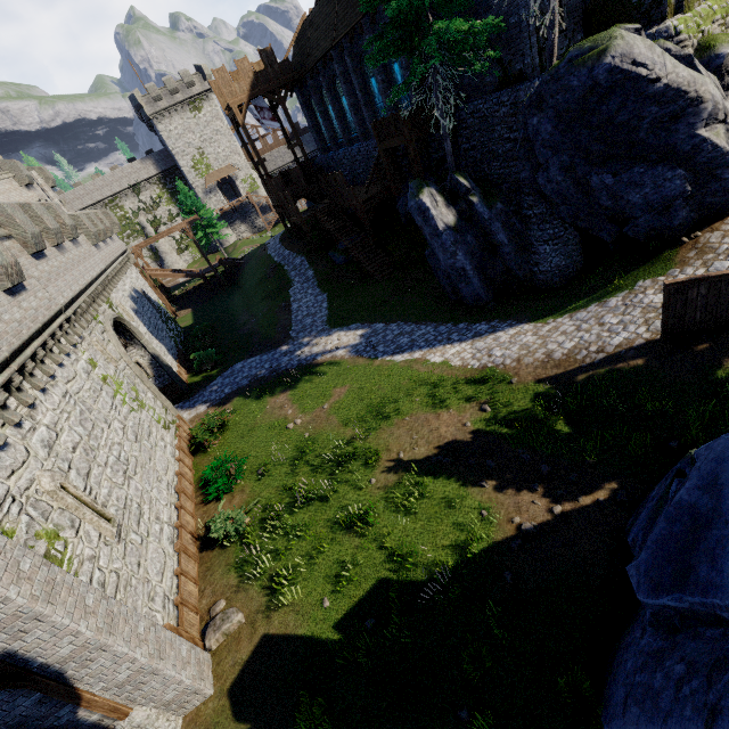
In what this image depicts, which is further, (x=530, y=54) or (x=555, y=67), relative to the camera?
(x=530, y=54)

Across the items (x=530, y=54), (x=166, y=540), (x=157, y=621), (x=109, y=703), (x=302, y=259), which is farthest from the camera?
(x=302, y=259)

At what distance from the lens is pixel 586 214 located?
46.6ft

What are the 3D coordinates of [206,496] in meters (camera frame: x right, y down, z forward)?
(-6.59, 5.50, 15.23)

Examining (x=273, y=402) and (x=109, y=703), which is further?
(x=273, y=402)

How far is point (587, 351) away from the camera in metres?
12.4

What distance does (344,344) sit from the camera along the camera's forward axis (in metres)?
21.0

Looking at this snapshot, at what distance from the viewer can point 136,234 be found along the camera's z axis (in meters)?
59.2

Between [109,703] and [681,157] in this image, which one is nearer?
[109,703]

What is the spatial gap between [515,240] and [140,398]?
19.1 meters

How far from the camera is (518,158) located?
581 inches

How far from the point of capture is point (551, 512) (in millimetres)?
9344

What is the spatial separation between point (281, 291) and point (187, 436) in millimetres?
15024

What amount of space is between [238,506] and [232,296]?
2766 cm

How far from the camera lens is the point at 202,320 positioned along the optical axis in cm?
3597

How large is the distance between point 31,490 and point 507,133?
21.0m

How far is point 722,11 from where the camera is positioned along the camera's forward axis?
518 inches

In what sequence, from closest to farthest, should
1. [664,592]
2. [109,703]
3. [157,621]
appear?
[664,592], [109,703], [157,621]

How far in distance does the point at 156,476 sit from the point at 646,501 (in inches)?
604

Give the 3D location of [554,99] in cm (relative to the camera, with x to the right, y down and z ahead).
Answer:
(616, -860, 1184)

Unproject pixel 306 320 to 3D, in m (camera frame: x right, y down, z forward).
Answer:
(-3.98, -3.04, 25.23)

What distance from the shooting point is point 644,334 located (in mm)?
11500

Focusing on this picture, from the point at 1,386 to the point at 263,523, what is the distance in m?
8.35
